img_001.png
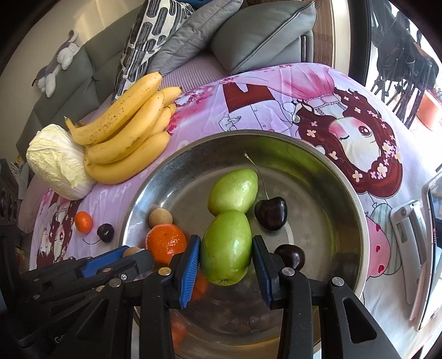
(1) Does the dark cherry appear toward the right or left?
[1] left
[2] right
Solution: 2
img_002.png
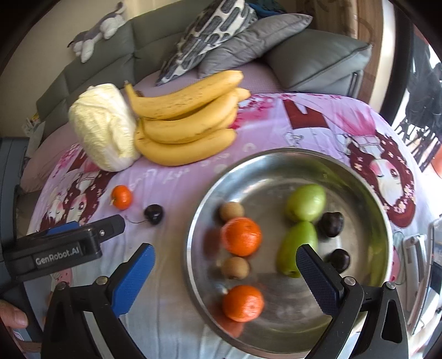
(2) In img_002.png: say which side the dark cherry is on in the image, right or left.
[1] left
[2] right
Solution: 1
